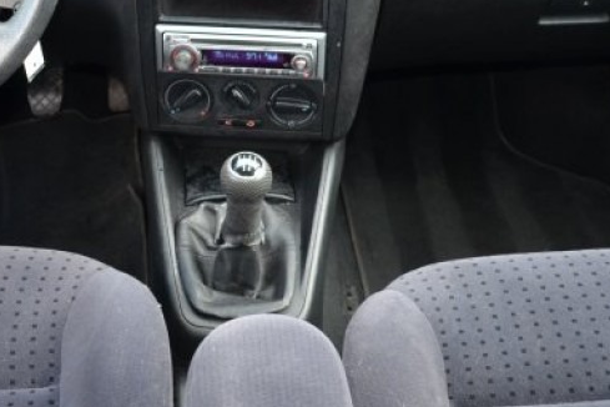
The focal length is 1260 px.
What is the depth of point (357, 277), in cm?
160.4
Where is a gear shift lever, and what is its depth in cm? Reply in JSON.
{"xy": [240, 244], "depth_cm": 135.6}
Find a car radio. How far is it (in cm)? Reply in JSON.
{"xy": [241, 78], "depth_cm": 138.8}
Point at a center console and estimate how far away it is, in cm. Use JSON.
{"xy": [248, 124], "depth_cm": 143.0}
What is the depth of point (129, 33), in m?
1.39
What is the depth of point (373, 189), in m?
1.74
